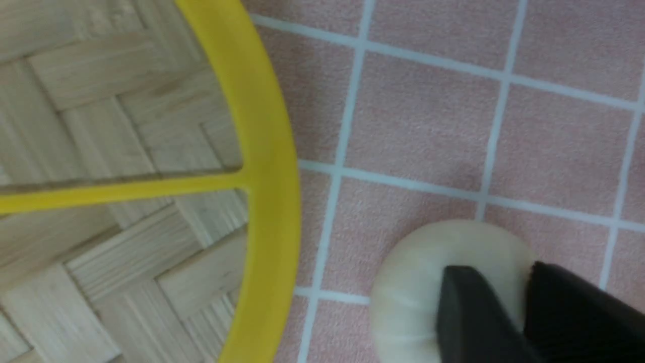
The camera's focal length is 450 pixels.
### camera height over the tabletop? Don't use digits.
Fourteen centimetres

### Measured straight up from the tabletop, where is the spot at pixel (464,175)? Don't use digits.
Zero centimetres

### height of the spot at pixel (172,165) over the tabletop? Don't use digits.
Two centimetres

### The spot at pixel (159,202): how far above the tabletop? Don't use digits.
Two centimetres

